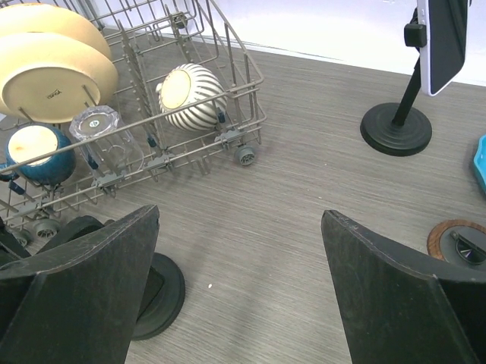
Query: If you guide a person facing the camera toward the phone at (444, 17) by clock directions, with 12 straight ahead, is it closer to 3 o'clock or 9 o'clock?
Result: 9 o'clock
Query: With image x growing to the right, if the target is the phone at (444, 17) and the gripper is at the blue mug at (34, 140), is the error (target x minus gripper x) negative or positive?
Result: positive
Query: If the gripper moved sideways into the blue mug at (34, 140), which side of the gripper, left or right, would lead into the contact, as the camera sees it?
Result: left
